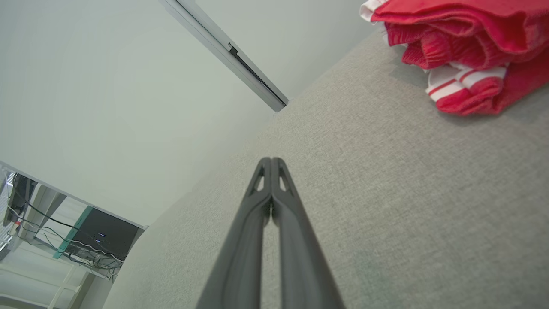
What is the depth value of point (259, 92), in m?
Roughly 0.68 m.

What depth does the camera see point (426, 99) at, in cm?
Roughly 19 cm.

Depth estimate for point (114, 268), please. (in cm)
Roughly 178 cm.

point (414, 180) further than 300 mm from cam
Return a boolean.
False

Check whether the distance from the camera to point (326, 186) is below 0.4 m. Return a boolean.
True

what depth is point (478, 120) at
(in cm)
Roughly 15 cm.

